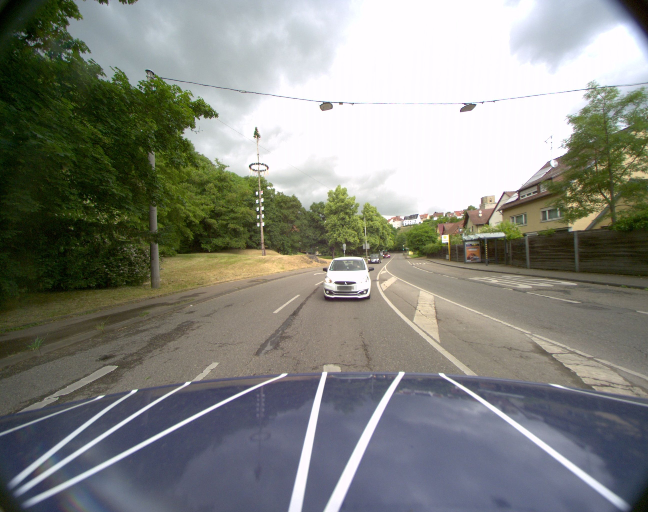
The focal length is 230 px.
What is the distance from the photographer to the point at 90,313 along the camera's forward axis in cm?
686

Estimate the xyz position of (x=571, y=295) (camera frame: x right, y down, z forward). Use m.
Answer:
(8.50, 1.27, 7.87)

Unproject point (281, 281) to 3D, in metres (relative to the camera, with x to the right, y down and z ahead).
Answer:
(-2.90, 1.50, 15.22)

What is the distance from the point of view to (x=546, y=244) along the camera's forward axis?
13.1 meters

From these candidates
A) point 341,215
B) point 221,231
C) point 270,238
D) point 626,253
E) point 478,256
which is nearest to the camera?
point 626,253

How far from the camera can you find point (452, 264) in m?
24.2

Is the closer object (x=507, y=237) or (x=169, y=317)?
(x=169, y=317)

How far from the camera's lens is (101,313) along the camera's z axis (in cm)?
695

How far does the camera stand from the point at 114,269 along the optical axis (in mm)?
9980

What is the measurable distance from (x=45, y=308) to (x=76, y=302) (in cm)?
72

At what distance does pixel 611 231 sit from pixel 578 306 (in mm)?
6476

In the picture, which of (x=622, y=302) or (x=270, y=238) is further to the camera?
(x=270, y=238)

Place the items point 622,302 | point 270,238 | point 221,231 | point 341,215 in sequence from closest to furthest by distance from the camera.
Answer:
point 622,302 < point 221,231 < point 341,215 < point 270,238

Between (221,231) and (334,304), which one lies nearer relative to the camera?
(334,304)

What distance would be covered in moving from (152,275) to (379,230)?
55054 millimetres

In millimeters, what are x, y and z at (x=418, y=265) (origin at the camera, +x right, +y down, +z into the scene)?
(11313, 876, 27481)

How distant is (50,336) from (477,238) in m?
24.6

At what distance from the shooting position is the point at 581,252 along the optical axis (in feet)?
36.6

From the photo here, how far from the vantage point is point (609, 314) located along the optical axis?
5771 millimetres

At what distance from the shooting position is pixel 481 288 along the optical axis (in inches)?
402

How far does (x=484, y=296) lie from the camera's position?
843 cm

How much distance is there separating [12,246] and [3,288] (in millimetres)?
1990

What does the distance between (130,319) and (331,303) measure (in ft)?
19.2
